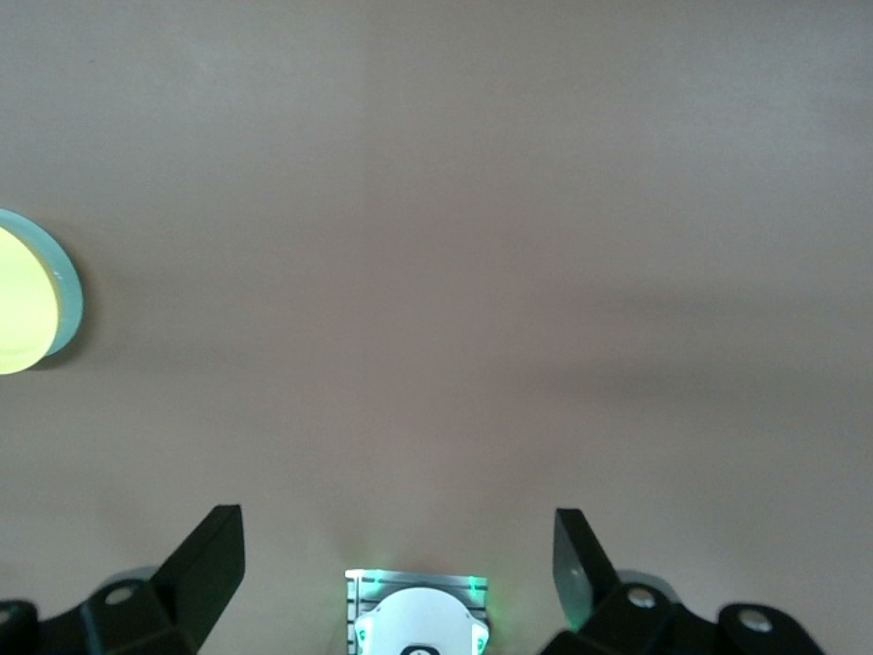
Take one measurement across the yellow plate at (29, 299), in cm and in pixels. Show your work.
Real span ≈ 13.4 cm
Opposite edges: (30, 250), (30, 366)
Span in pixels = 366 - 250 = 116 px
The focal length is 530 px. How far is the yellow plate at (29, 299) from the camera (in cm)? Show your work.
Distance from the camera = focal length · real span / span in pixels = 530 · 13.4 / 116 = 61.2 cm
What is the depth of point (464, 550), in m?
0.708
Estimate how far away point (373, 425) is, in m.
0.653
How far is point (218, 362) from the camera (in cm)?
63.3
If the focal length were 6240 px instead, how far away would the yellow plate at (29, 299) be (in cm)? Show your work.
Distance from the camera = focal length · real span / span in pixels = 6240 · 13.4 / 116 = 720.8 cm
